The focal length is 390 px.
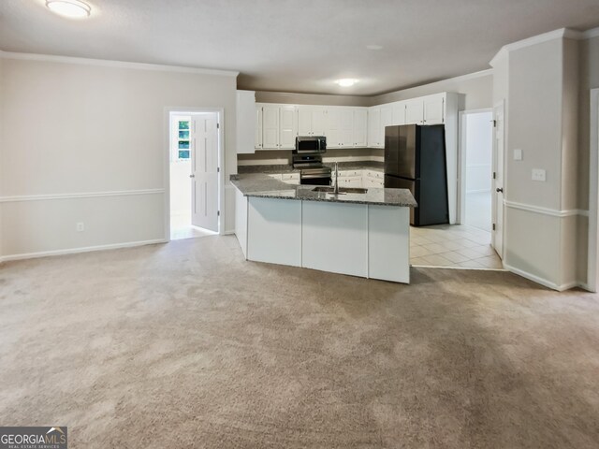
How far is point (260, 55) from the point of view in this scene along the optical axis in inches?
190

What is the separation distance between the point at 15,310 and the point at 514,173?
5.14 metres

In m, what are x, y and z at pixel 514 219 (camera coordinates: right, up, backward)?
(2.43, 0.06, -4.36)

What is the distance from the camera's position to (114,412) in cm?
205

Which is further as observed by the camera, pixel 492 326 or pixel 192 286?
pixel 192 286

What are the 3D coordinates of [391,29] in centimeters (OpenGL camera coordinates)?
(91, 193, -382)

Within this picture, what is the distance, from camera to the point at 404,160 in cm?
680

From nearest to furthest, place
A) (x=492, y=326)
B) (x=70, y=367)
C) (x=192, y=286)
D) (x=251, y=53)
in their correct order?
(x=70, y=367)
(x=492, y=326)
(x=192, y=286)
(x=251, y=53)

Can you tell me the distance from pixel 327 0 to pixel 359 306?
2.59 metres

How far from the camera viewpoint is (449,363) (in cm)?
253

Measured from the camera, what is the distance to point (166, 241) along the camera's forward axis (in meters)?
5.80

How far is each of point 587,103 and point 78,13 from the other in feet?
15.5

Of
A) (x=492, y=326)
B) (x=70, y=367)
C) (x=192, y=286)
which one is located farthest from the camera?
(x=192, y=286)

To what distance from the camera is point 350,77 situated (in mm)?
6266

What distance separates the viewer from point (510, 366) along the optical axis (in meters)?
2.49

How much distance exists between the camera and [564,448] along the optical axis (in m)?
1.79

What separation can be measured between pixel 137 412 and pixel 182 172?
22.4 ft

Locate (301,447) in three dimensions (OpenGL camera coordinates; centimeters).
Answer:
(1, -104, -180)

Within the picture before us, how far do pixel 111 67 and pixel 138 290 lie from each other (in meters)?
3.16

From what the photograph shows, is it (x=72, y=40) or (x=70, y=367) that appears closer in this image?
(x=70, y=367)

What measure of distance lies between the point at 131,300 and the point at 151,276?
70 centimetres

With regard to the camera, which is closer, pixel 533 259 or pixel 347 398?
pixel 347 398

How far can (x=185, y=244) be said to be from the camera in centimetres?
569
